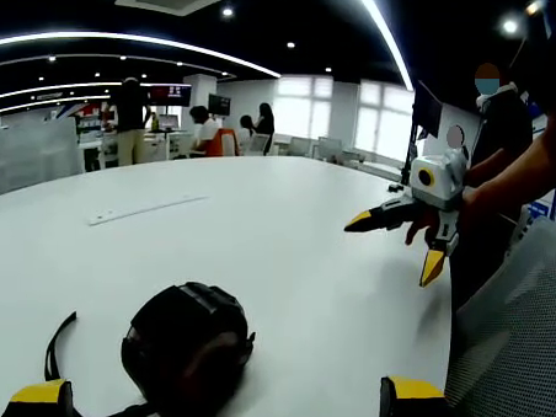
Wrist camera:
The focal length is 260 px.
1. Does the tape measure located at <186, 349> lie beyond 63 millimeters of the camera? Answer yes or no.
Yes.
2. what is distance of the spot at pixel <191, 224> to the camera
In camera coordinates, the spot at pixel <191, 224> has a depth of 446 millimeters.
3. how far away is the spot at pixel <284, 167> from the camera in this shot
The spot at pixel <284, 167> is at a depth of 1148 millimeters.
4. In terms of distance from the camera, by what margin does the spot at pixel <58, 213> exceed the spot at pixel <192, 246>?
Along the depth axis, the spot at pixel <58, 213> lies beyond the spot at pixel <192, 246> by 66 millimeters.
5. How far would I have to move to get from the tape measure located at <186, 349> to the spot at pixel <333, 388> in a straight line?
The Euclidean distance from the tape measure located at <186, 349> to the spot at pixel <333, 388> measures 134 millimeters.
6. Is it more than 140 millimeters from the camera to the spot at pixel <410, 199>? Answer yes or no.
Yes.
7. how much farther is the spot at pixel <417, 293> compared to the spot at pixel <333, 388>
The front-to-back separation from the spot at pixel <333, 388> back to the spot at pixel <417, 293> is 155 millimeters.
